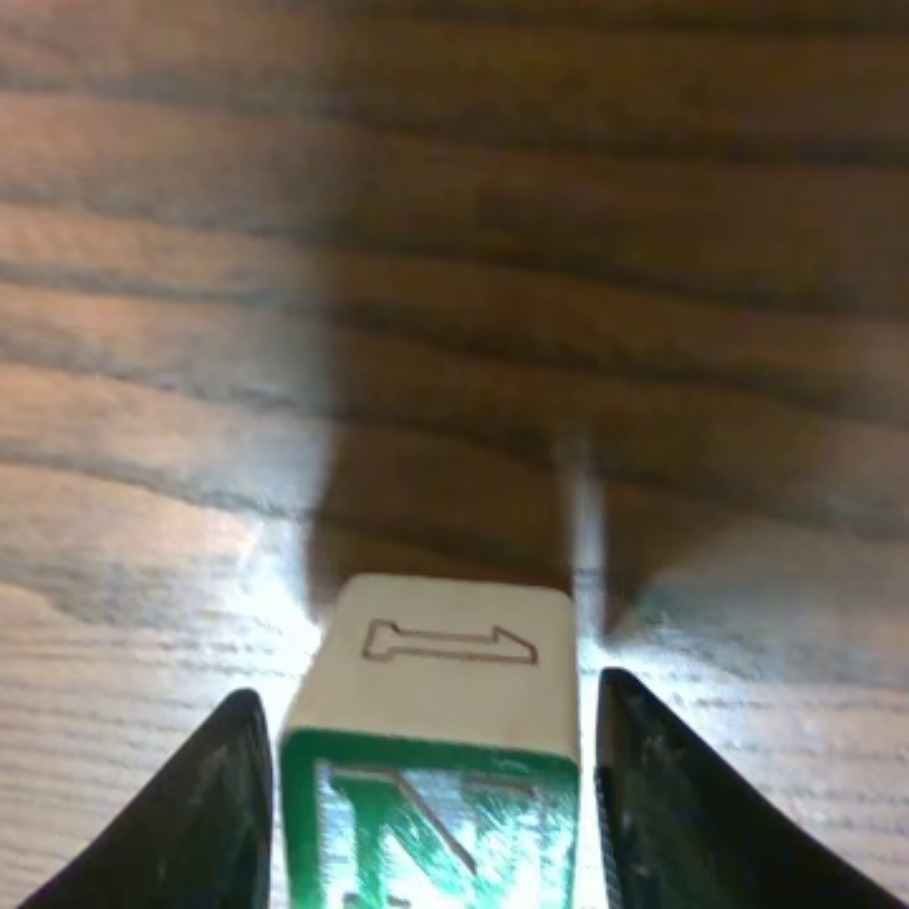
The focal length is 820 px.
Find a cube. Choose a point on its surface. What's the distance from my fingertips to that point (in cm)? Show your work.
Where the fingertips would meet: pixel (408, 751), depth ≈ 9.5 cm
Cube: pixel (433, 746), depth ≈ 7.8 cm
Forward = object depth - fingertip depth = 7.8 - 9.5 = -1.7 cm
Right of the fingertips ≈ 0.2 cm
Down from the fingertips ≈ -0.7 cm
Straight-line distance = √(forward² + right² + down²) = √((-1.7)² + 0.2² + (-0.7)²) = 1.8 cm
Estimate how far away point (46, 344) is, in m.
0.10
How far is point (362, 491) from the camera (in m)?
0.10
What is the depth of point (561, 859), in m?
0.08
